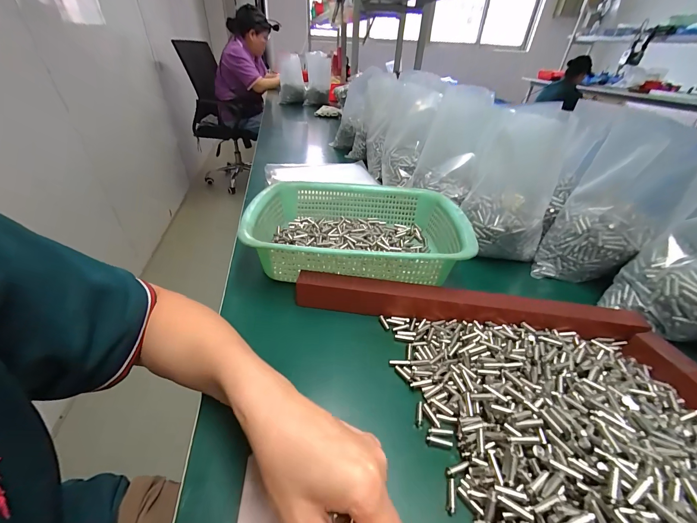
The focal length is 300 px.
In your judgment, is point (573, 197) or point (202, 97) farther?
point (202, 97)

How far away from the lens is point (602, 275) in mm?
428

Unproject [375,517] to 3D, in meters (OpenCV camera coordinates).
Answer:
(0.014, 0.134, 0.155)

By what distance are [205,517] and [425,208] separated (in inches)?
18.66

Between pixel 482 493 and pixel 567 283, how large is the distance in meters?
0.363

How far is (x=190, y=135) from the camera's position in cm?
228.7

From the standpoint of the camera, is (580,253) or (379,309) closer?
(379,309)

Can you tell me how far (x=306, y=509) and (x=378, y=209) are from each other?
440mm

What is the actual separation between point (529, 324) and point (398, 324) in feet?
0.498

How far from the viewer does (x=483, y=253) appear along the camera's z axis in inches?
18.94

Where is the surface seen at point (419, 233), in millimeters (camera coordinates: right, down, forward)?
(122, -48, 506)

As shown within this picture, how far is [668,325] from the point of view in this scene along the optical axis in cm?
33.6

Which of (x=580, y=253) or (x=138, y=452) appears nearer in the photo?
(x=580, y=253)

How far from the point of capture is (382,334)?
0.345 metres

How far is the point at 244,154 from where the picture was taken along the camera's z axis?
258.7 cm

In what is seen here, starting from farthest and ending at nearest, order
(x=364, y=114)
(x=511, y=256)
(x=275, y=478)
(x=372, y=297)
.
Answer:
(x=364, y=114) → (x=511, y=256) → (x=372, y=297) → (x=275, y=478)

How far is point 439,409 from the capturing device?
26.5 cm

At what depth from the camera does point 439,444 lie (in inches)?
9.71

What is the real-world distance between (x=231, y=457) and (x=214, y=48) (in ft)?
8.291

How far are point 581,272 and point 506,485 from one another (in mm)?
356

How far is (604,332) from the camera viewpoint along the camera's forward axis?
338 millimetres

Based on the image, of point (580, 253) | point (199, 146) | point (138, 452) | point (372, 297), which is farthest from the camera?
point (199, 146)

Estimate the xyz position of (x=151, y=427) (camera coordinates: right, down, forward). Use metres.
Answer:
(-0.383, 0.323, 0.576)
